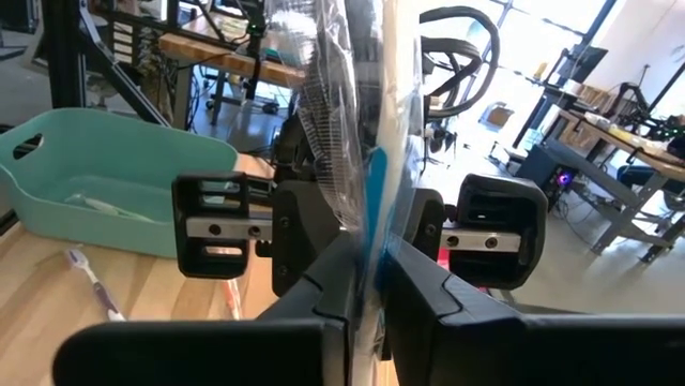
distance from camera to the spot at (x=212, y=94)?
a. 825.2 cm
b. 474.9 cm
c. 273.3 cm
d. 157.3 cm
c
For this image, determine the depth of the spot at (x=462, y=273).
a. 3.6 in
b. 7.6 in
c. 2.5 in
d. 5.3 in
b
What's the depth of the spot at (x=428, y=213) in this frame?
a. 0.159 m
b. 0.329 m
a
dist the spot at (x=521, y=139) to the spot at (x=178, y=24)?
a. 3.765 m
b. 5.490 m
a
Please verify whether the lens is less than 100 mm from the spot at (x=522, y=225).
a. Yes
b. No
b
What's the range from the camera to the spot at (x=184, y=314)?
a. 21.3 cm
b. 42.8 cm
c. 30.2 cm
b
